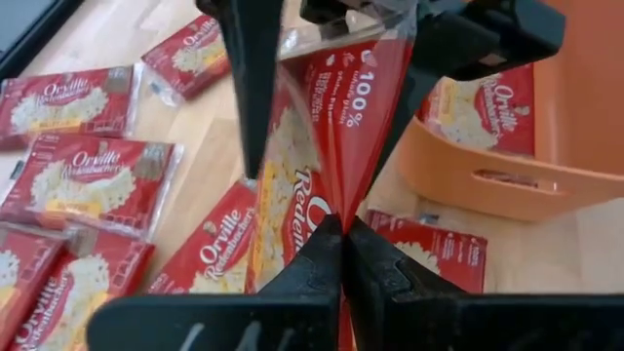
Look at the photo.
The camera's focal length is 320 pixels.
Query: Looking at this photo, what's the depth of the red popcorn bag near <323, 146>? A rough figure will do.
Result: 108 millimetres
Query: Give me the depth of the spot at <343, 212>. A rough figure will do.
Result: 99 millimetres
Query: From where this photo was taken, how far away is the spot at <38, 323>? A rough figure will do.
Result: 263 millimetres
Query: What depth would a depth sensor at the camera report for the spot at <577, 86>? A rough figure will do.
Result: 307 millimetres
